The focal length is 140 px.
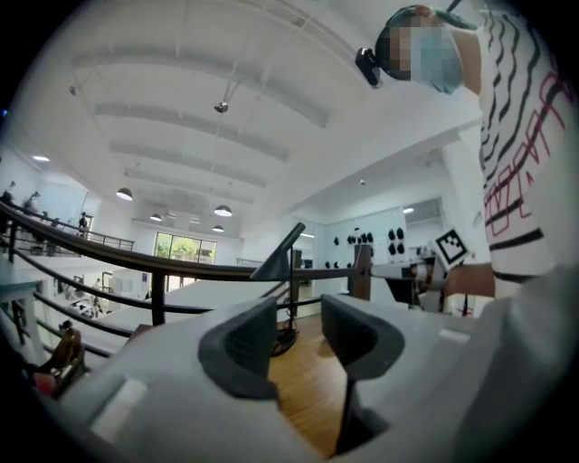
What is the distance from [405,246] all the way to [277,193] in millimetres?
3320

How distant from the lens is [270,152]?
3.266m

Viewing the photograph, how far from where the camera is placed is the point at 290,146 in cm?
312.7

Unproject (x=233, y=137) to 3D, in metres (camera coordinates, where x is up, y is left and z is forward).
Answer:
(2.249, 1.440, 2.764)

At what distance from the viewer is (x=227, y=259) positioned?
6.343 meters

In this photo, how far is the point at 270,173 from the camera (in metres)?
4.136

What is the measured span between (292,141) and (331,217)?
255.8 centimetres

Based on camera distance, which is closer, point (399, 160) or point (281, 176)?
point (399, 160)

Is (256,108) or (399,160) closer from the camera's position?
(399,160)

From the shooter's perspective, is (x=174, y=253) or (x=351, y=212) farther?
(x=174, y=253)

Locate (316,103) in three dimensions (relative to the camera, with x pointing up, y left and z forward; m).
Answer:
(2.340, -0.412, 1.967)

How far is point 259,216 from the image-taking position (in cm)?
450.8

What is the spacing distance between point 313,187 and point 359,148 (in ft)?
3.191

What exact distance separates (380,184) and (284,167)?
8.532 ft

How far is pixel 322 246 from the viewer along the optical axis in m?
4.387

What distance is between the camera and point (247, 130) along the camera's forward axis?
2.662 meters

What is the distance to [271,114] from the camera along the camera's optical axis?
225.6 centimetres

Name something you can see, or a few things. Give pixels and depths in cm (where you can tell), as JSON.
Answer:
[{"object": "desk lamp", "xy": [280, 261], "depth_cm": 54.7}, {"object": "wooden table", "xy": [303, 398]}, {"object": "dark railing", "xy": [136, 263]}]
